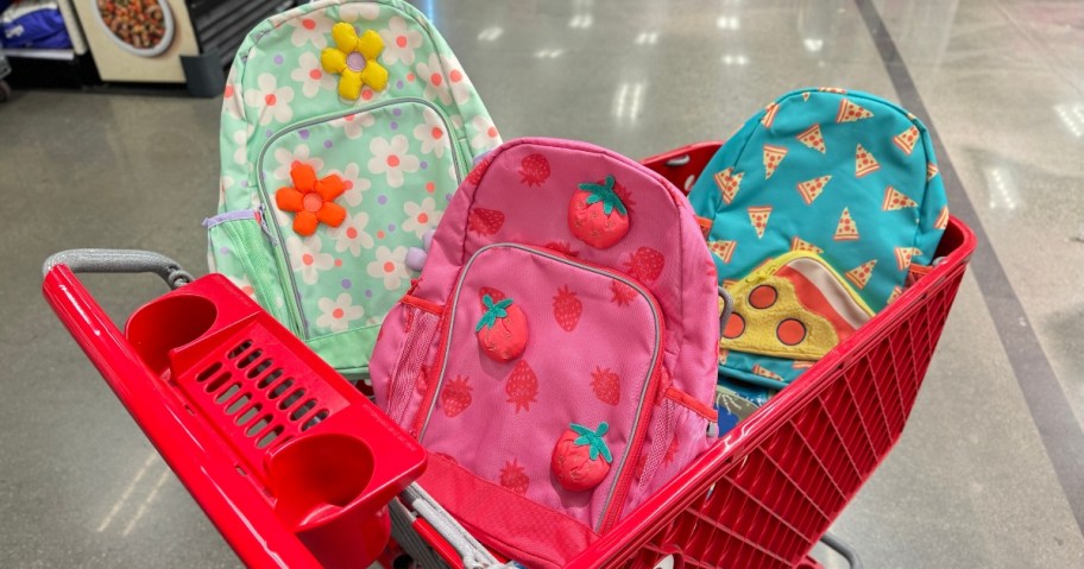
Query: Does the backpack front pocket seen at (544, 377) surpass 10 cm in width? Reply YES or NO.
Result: YES.
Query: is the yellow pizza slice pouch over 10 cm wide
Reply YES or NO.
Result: YES.
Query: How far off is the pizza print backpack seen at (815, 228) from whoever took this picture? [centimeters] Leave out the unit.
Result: 125.4
